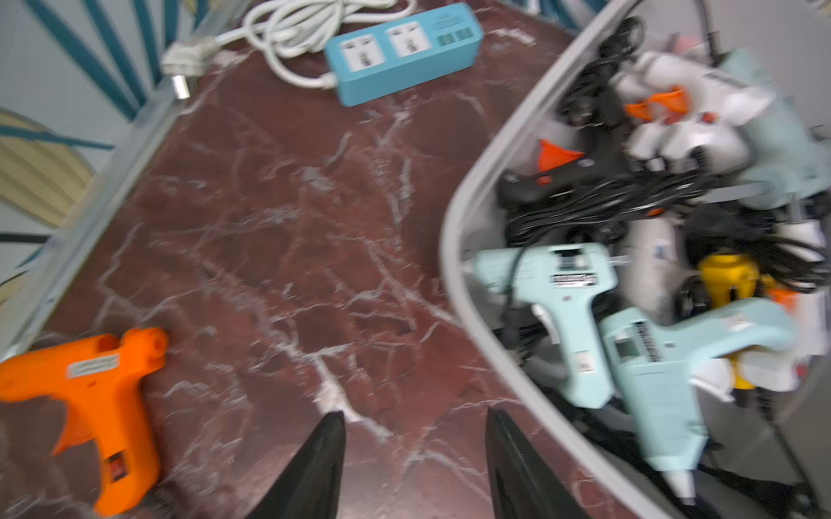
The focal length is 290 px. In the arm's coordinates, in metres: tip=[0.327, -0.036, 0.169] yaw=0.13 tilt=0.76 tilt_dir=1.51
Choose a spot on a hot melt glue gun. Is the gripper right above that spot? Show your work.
Hot melt glue gun: at (91, 372)
Where the gripper would land: (382, 375)
Offset right in the picture ≈ -0.201 m
Offset up in the picture ≈ 0.006 m
Picture right, in the arm's axes = (cos(yaw), sin(yaw)) = (cos(0.13), sin(0.13)) = (0.992, 0.130)
Picture up, in the arm's axes = (-sin(yaw), cos(yaw)) = (-0.130, 0.992)
Move = offset right × picture right + offset up × picture up = -0.201 × (0.992, 0.130) + 0.006 × (-0.130, 0.992) = (-0.200, -0.020) m
Target = tip + move = (0.327, -0.036) + (-0.200, -0.020) = (0.127, -0.056) m
Distance to move = √((-0.200)² + (-0.020)²) = 0.201 m
Lined up (within 0.02 m)? 0.201 ≥ 0.02, so no
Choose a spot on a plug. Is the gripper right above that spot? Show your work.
Plug: at (188, 56)
Where the gripper would land: (382, 375)
Offset right in the picture ≈ -0.192 m
Offset up in the picture ≈ 0.270 m
Picture right, in the arm's axes = (cos(yaw), sin(yaw)) = (cos(0.13), sin(0.13)) = (0.992, 0.130)
Picture up, in the arm's axes = (-sin(yaw), cos(yaw)) = (-0.130, 0.992)
Move = offset right × picture right + offset up × picture up = -0.192 × (0.992, 0.130) + 0.270 × (-0.130, 0.992) = (-0.226, 0.243) m
Target = tip + move = (0.327, -0.036) + (-0.226, 0.243) = (0.101, 0.207) m
Distance to move = √((-0.226)² + 0.243²) = 0.332 m
Lined up (within 0.02 m)? 0.332 ≥ 0.02, so no
